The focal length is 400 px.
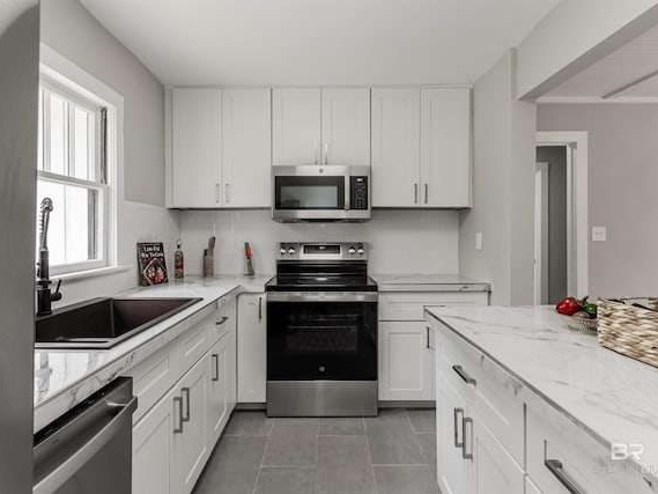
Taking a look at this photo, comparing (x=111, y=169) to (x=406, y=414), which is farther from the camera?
(x=406, y=414)

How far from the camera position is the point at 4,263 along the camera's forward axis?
399 mm

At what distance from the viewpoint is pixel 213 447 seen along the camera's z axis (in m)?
2.10

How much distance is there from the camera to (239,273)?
3290 millimetres

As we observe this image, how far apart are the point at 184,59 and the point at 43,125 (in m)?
1.08

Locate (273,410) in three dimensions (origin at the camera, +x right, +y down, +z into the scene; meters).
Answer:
(-0.38, 1.11, 2.67)

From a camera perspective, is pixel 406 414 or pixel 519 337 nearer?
pixel 519 337

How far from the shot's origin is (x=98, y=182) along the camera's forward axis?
218 cm

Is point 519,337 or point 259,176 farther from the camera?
point 259,176

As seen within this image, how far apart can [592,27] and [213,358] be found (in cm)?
238

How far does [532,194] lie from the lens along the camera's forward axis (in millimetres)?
2453

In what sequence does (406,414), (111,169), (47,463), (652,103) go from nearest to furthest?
(47,463) < (111,169) < (406,414) < (652,103)

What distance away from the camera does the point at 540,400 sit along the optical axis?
776 mm

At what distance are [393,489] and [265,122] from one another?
8.18 feet

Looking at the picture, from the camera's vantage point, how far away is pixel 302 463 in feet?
6.98

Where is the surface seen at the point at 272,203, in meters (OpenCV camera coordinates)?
(-0.42, -0.32, 2.88)

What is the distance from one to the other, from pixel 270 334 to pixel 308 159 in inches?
52.4

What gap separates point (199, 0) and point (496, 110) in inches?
74.7

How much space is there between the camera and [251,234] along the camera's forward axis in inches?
129

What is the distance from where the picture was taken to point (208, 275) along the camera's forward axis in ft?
10.4

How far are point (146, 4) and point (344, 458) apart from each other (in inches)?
101

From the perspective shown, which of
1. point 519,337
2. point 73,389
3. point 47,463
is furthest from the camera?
point 519,337

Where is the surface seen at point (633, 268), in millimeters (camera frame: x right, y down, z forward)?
(2544, 184, 3385)
